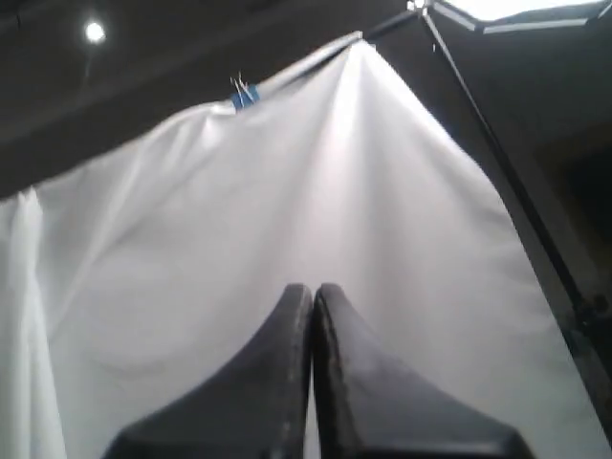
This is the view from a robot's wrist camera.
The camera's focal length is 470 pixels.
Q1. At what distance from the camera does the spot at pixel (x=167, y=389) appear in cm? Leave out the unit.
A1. 77.0

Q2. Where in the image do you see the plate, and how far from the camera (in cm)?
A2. Not visible

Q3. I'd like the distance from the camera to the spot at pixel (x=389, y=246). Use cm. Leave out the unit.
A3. 77.2

